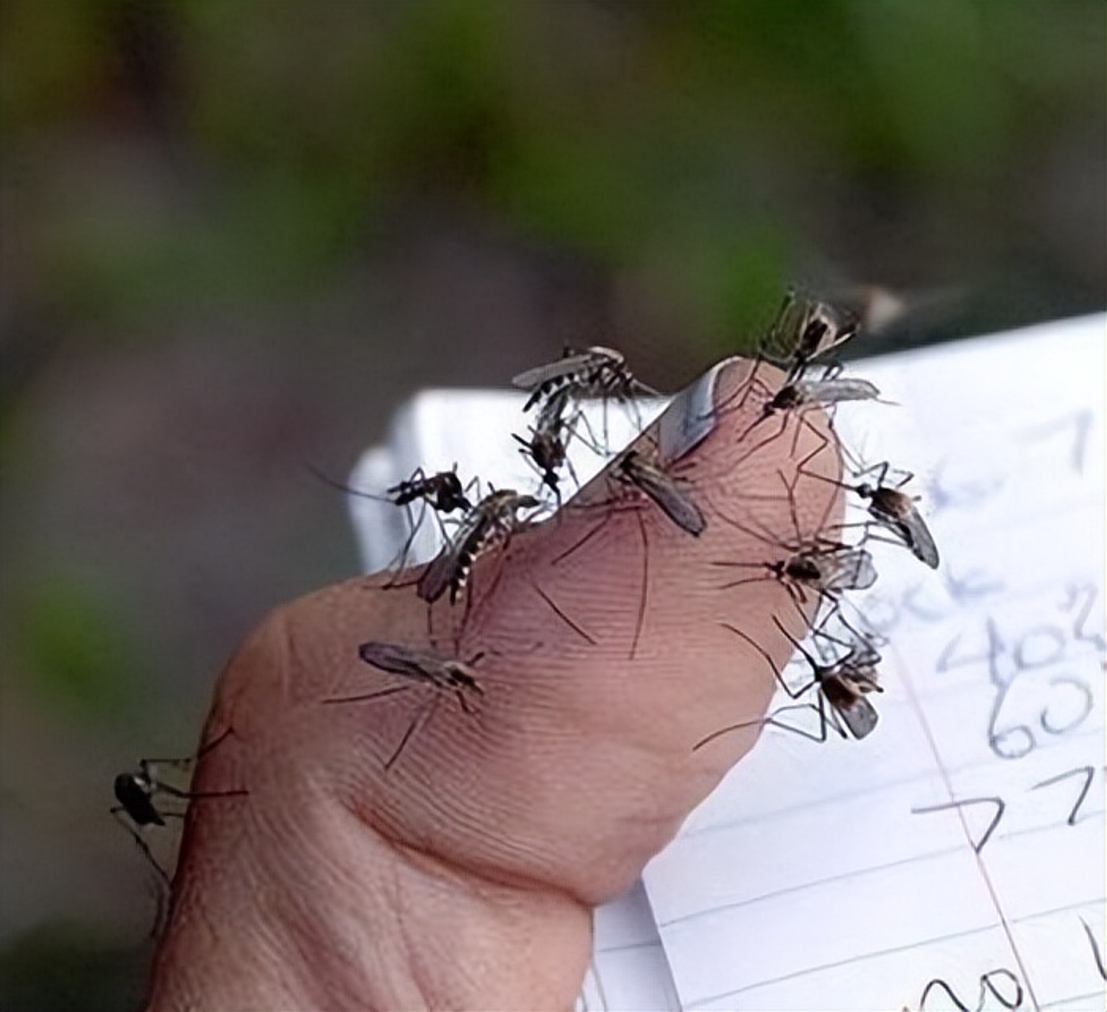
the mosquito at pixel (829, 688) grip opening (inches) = 0.4
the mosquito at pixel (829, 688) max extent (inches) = 0.6
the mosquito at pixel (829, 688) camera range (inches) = 8.6
